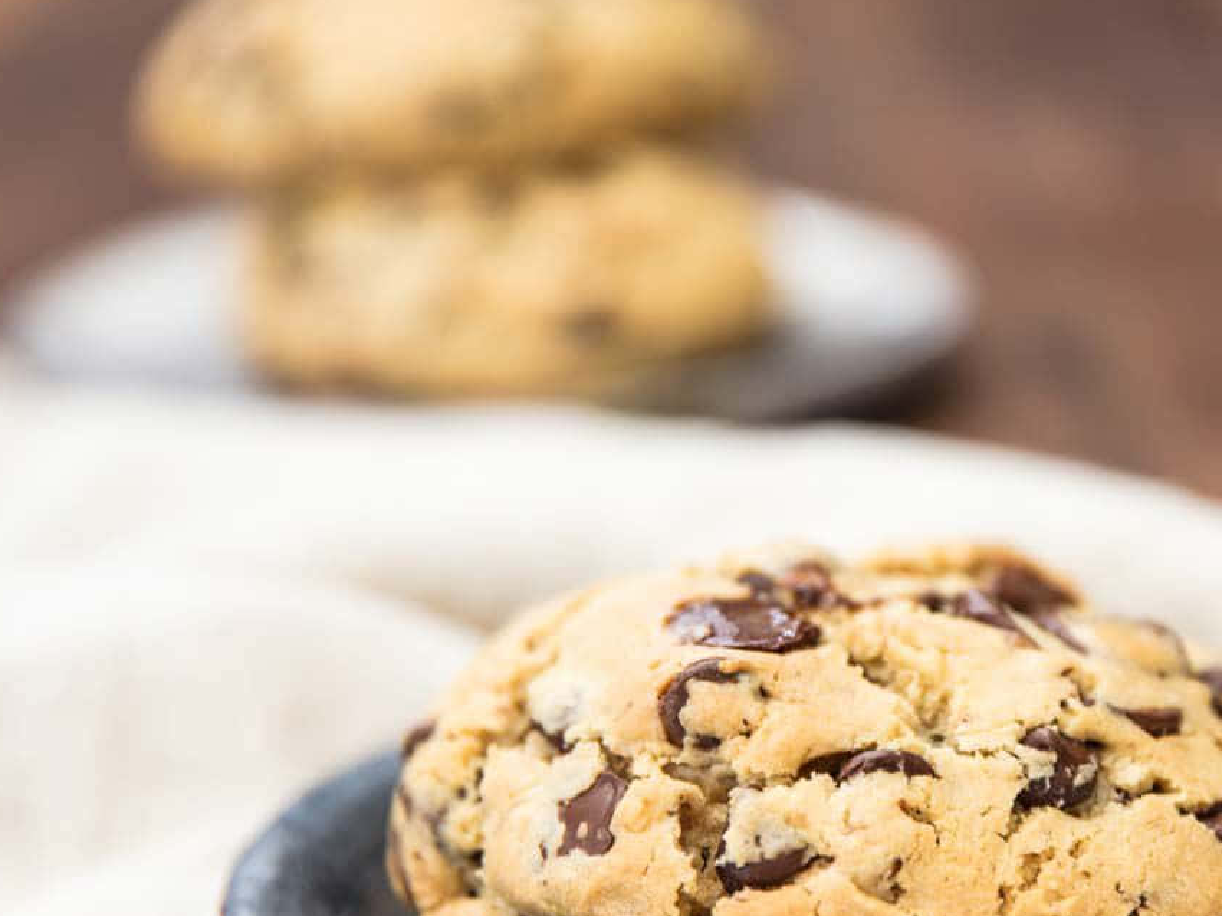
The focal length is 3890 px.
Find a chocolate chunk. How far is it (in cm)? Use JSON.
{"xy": [742, 626], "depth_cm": 37.3}
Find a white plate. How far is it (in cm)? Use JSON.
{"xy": [802, 363], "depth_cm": 61.4}
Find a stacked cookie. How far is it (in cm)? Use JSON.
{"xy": [472, 148], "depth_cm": 60.5}
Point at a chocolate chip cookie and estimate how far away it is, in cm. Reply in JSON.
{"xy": [854, 807], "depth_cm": 36.1}
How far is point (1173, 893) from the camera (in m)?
0.361
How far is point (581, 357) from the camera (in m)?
0.609
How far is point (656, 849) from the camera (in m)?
0.360
